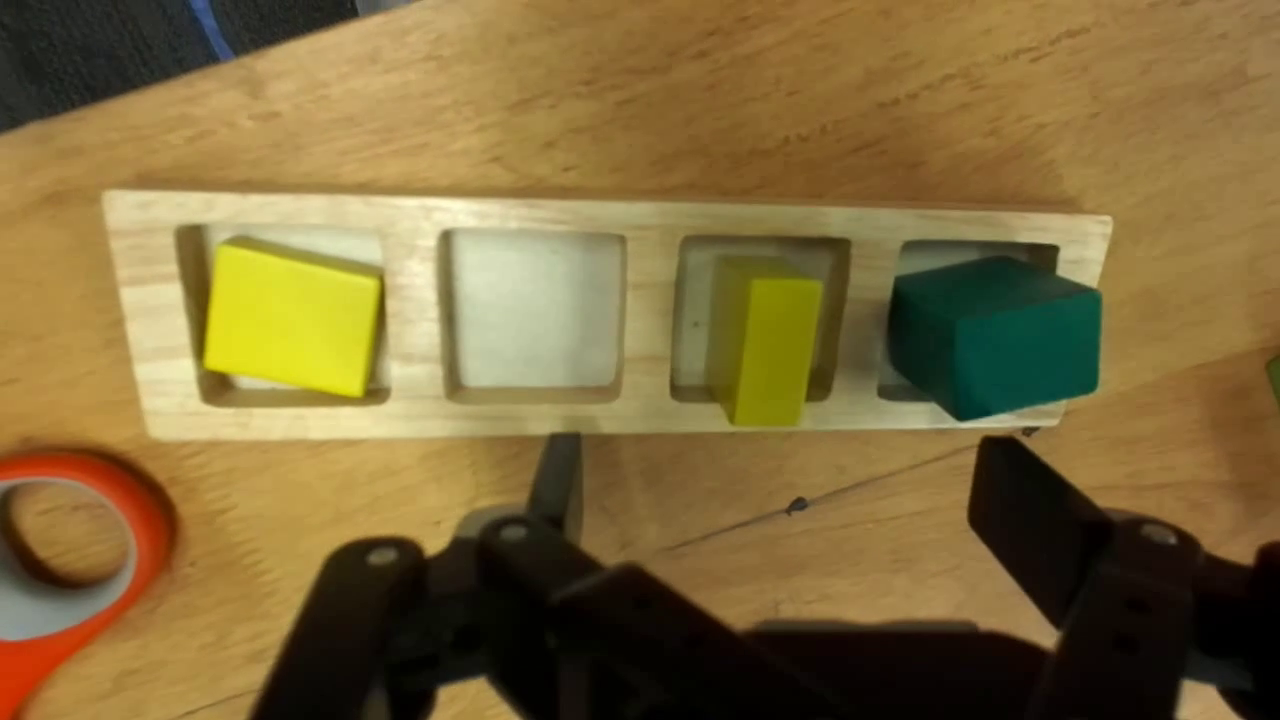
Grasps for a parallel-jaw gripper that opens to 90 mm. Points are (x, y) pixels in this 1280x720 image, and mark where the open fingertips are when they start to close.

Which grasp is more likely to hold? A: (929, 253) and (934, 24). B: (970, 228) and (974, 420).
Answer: B

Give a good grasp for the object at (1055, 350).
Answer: [[959, 185], [964, 459]]

